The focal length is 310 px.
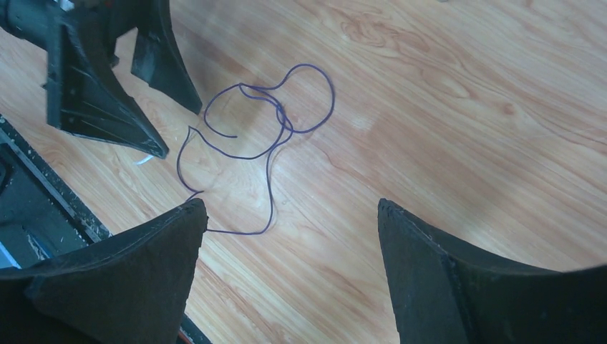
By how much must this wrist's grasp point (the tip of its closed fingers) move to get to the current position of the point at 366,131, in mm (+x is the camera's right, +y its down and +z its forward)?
(67, -53, 132)

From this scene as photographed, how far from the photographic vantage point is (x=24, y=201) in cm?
44.9

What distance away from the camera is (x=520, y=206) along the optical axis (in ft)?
0.797

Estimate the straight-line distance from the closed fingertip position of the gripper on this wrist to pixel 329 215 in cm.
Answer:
15.3

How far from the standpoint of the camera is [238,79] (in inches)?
12.81

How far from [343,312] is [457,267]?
25.3 centimetres

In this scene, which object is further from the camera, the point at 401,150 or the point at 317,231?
the point at 317,231

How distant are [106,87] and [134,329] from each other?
0.622ft

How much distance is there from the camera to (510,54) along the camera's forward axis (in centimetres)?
24.1

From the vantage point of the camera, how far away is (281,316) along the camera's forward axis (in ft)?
1.042

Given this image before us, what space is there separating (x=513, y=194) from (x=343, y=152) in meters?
0.142

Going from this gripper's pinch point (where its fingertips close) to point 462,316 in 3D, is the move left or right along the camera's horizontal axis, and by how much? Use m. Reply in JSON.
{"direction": "right", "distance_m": 0.042}

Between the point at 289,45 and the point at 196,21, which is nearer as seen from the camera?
the point at 289,45

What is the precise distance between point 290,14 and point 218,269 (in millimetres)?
279

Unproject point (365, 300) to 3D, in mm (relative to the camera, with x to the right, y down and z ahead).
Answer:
(61, 122, 287)

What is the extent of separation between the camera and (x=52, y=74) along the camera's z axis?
206 millimetres

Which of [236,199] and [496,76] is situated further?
[236,199]

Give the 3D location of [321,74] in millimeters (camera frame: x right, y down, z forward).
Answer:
(20, -92, 294)

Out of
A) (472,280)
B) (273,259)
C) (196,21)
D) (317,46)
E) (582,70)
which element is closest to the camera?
(472,280)

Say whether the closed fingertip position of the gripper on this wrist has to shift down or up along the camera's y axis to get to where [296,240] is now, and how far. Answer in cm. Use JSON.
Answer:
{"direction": "down", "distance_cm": 5.2}

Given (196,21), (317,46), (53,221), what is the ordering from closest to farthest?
1. (317,46)
2. (196,21)
3. (53,221)

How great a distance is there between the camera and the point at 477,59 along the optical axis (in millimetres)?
249

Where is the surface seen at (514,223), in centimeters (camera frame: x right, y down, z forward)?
(17.2, 4.3, 24.4)

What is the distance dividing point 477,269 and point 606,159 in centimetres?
24.7

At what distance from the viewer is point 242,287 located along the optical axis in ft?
1.090

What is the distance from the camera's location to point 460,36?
25.3 centimetres

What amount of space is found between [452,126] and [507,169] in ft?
0.180
